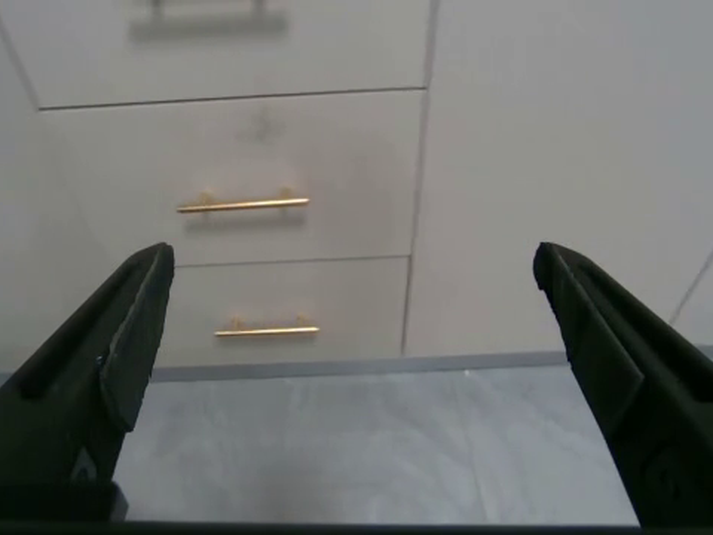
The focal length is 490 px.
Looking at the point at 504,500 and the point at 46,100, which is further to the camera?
the point at 504,500

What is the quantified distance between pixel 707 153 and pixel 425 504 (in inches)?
21.88

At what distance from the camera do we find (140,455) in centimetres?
71.6

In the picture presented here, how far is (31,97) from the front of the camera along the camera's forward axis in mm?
458

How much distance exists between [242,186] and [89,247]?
0.740 ft

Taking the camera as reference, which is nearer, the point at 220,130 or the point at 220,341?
the point at 220,130

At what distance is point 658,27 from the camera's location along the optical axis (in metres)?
0.46

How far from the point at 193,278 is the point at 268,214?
0.501 feet

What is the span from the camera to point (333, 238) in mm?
610

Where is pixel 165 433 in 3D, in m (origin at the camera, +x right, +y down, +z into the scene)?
(-0.299, 0.259, 0.739)

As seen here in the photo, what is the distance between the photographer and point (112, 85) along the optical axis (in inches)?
17.96

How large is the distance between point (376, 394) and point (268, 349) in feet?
0.62

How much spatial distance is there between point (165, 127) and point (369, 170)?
22.1 cm

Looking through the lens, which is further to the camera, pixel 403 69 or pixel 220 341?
pixel 220 341

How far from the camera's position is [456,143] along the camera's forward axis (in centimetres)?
53.0

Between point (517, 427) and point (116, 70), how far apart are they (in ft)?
2.34

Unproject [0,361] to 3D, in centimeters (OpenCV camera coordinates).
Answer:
(-58.6, 15.6, 75.6)

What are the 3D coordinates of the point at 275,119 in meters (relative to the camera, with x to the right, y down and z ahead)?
(-0.083, -0.151, 0.492)

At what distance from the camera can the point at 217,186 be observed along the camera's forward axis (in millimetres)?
544

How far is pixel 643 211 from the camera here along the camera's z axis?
0.62 metres

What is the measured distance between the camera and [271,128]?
0.50 meters
